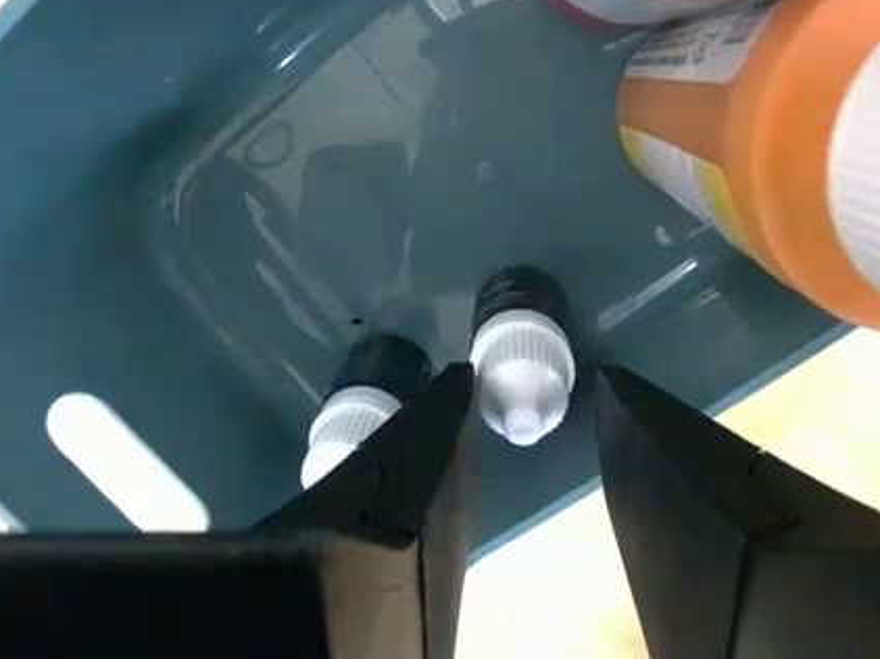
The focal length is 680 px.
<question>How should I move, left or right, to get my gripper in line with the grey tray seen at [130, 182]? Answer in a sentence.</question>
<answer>Compared with the jaws, the grey tray seen at [130, 182] is off to the left.</answer>
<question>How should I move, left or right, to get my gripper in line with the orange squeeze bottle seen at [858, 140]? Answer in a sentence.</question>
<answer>Compared with the jaws, the orange squeeze bottle seen at [858, 140] is off to the right.</answer>
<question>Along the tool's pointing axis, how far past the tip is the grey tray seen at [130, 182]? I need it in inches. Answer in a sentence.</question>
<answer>In the pointing direction, the distance still to close between the jaws and the grey tray seen at [130, 182] is 1.3in.</answer>
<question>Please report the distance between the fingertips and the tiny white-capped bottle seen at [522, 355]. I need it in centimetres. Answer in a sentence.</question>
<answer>The gap between the jaw tips and the tiny white-capped bottle seen at [522, 355] is about 0.8cm.</answer>
